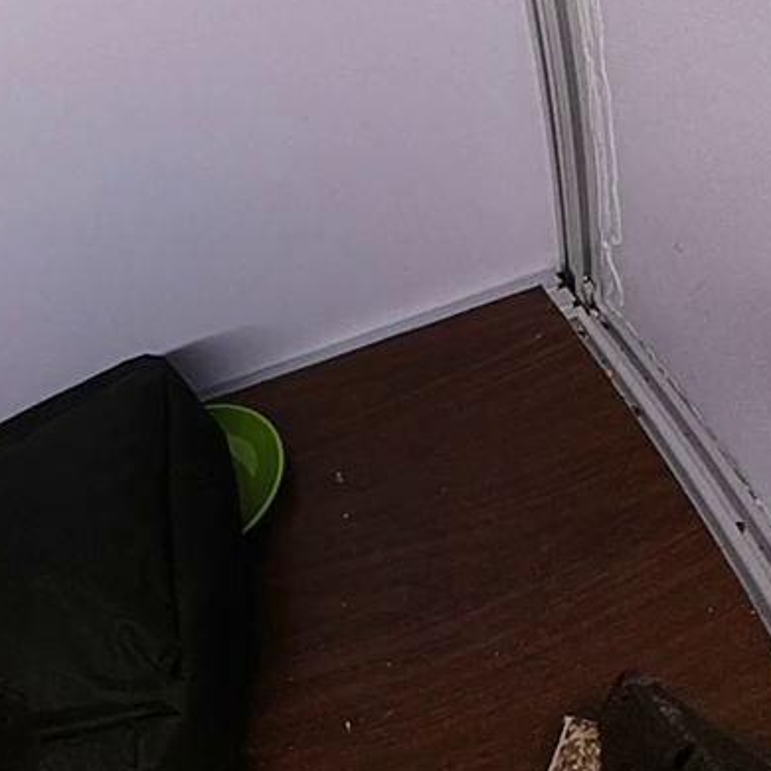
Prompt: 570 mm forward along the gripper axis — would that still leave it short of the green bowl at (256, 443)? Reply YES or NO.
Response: NO

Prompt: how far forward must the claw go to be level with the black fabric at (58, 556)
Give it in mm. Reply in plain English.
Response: 239 mm along the approach axis.

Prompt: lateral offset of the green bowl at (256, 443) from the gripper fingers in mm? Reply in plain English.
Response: My estimate is 39 mm to the left.

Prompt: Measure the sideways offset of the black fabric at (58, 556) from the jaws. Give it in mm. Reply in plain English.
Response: From here, 152 mm to the left.

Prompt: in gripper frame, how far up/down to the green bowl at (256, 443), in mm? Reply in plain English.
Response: It's 177 mm down in the gripper's frame.

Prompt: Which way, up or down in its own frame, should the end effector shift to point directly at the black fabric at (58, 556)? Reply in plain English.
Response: It's down.

